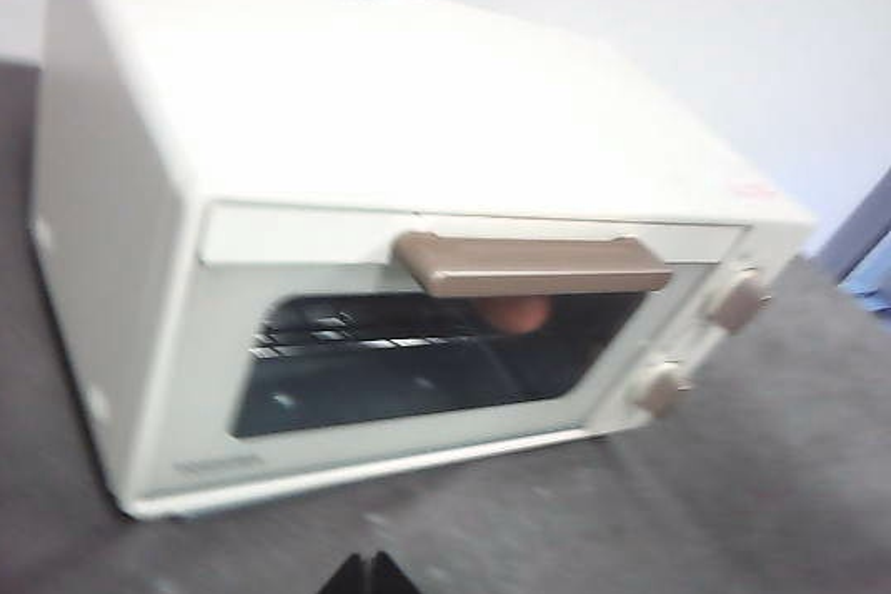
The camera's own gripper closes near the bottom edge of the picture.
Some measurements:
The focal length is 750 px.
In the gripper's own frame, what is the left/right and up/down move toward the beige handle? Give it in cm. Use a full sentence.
To point right at the beige handle, I need to shift 6.4 centimetres right and 1.4 centimetres up.

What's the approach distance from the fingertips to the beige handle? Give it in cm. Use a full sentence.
The axial distance from the jaws to the beige handle is 19.4 centimetres.

